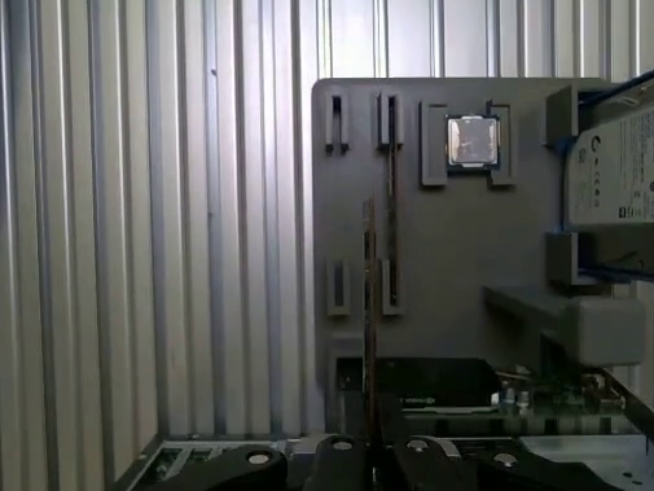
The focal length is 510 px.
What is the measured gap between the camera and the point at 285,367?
1.171ft

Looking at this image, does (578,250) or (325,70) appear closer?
(578,250)

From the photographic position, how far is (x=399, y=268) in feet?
1.106

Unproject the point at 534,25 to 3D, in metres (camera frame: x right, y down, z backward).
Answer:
(0.144, -0.153, -0.352)

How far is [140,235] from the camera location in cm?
35.3

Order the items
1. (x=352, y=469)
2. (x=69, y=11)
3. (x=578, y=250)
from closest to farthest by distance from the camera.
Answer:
1. (x=352, y=469)
2. (x=578, y=250)
3. (x=69, y=11)

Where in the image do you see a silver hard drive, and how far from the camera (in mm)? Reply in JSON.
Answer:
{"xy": [649, 180], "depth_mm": 257}

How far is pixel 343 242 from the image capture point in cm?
34.7

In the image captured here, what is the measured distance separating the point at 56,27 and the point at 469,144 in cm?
28.9

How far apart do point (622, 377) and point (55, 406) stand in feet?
1.322

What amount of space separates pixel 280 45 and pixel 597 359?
0.273 meters

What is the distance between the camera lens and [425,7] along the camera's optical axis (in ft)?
1.152

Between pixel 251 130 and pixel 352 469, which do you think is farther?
pixel 251 130

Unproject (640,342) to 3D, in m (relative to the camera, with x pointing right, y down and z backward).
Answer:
(0.134, 0.041, -0.214)

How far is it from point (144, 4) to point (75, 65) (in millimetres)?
63

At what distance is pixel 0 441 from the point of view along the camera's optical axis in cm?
35.7

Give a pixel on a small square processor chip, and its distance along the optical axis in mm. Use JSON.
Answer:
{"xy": [473, 141], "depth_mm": 334}

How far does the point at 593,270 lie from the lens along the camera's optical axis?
310mm

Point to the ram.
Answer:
(369, 308)

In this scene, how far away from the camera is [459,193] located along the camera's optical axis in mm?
346

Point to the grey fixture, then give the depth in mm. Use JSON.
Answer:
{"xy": [461, 245], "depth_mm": 348}
